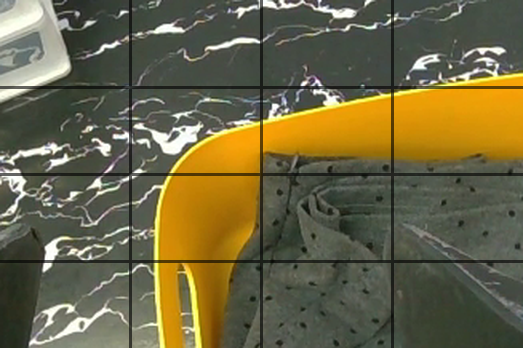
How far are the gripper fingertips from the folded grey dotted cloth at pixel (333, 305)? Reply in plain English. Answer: Distance from the fingertips to the folded grey dotted cloth at pixel (333, 305): 10.2 inches.
